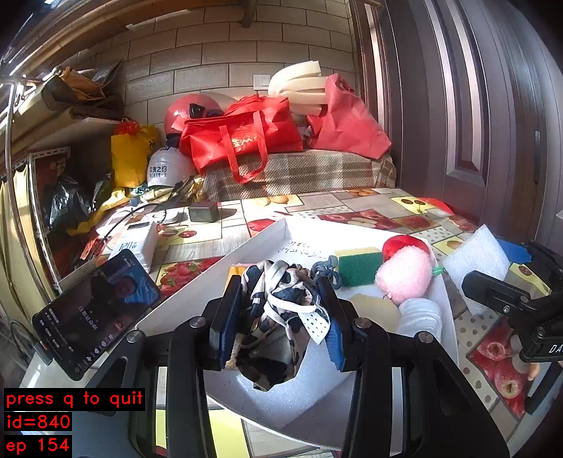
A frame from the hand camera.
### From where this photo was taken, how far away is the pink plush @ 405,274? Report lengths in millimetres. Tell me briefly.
About 200 mm from the camera.

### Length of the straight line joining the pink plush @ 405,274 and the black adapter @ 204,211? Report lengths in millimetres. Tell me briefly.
approx 418 mm

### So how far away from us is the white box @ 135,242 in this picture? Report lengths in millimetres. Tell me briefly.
Depth: 296 mm.

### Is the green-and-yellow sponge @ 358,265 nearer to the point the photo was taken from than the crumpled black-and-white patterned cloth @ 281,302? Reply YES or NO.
NO.

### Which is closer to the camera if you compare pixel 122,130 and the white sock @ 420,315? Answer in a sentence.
The white sock @ 420,315 is in front.

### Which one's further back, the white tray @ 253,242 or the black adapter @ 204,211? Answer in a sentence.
The farther one is the black adapter.

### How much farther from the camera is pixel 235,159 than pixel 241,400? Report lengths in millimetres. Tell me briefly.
Around 518 mm deeper.

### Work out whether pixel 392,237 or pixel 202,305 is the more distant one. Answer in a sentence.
I think pixel 392,237.

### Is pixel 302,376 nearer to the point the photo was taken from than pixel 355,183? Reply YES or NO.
YES.

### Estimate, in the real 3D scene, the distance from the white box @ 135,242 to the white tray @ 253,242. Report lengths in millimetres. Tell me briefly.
About 197 mm, straight-line.

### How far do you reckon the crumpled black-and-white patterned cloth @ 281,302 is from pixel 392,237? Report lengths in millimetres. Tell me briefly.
253 mm

